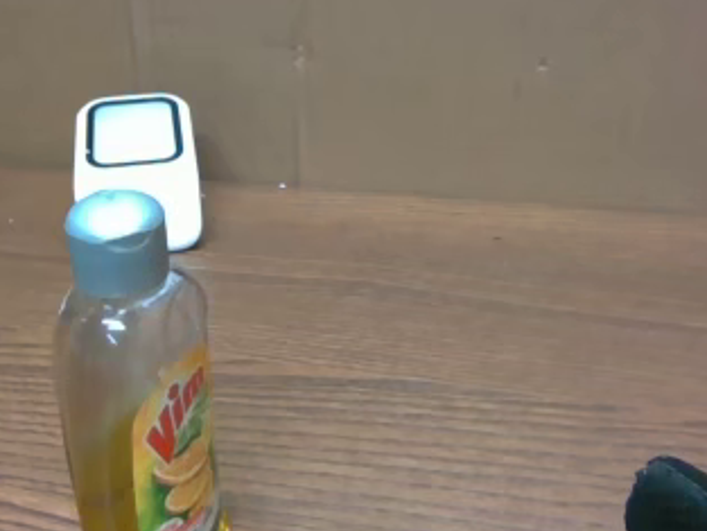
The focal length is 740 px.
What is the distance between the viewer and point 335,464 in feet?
1.167

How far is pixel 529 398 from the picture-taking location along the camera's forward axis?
403 mm

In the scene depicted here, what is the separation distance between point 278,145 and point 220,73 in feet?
0.264

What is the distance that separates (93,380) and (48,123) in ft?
1.686

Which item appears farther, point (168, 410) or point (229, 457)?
point (229, 457)

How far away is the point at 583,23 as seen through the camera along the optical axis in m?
0.552

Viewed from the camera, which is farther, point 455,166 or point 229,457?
point 455,166

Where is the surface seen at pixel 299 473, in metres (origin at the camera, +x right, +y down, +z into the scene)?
(-0.026, 0.098, 0.350)

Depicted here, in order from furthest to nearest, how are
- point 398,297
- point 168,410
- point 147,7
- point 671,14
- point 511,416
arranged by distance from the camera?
1. point 147,7
2. point 671,14
3. point 398,297
4. point 511,416
5. point 168,410

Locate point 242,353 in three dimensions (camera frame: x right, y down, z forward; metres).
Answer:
(-0.066, 0.052, 0.432)

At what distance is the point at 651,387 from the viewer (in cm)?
41.4

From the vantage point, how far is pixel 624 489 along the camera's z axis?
1.146ft

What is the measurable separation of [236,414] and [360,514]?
89mm

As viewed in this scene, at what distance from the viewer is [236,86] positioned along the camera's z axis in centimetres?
62.0

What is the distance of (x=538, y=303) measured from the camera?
489mm

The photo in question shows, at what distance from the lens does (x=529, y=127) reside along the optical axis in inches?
23.43

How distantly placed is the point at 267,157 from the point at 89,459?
0.432m

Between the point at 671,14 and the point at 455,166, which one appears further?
the point at 455,166

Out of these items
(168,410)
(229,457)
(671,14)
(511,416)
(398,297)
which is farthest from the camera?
(671,14)

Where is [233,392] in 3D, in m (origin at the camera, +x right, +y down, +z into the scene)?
(-0.066, 0.069, 0.400)

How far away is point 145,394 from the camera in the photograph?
0.233m

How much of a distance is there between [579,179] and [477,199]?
0.082 meters

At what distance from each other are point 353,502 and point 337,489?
0.034 ft
